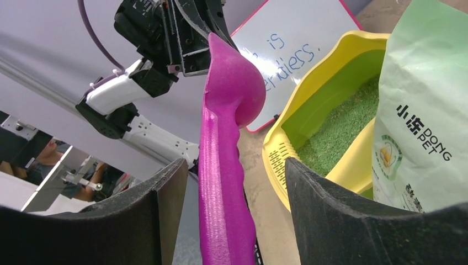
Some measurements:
Centering the tool tip on the bag at 420,147 calls for a sideways translation of 6.3 inches to the right.
The gap from the gripper tips to the purple scoop is around 1.7 inches.
